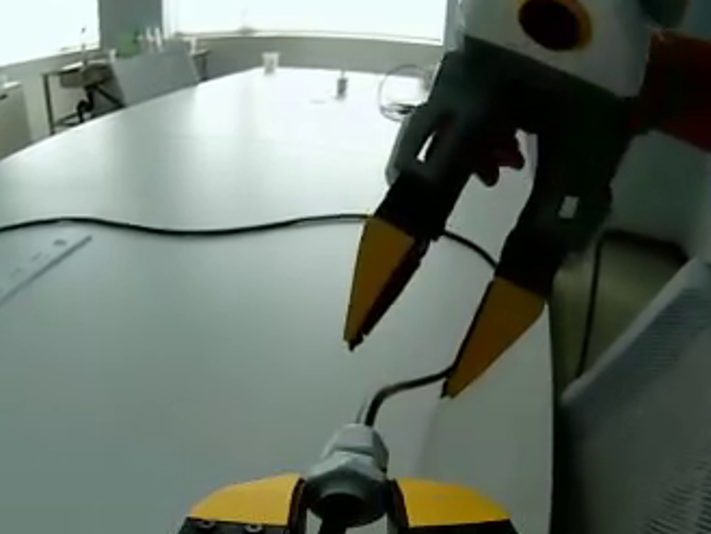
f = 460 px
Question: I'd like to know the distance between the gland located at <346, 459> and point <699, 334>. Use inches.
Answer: 10.3 inches.

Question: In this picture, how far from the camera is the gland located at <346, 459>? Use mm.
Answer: 108 millimeters.

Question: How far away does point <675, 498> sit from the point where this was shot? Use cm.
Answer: 19.7 centimeters.

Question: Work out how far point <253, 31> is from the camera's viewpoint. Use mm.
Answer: 2508 millimeters.

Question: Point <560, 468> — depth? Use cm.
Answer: 30.6 centimeters.

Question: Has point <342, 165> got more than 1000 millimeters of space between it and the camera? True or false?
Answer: False.

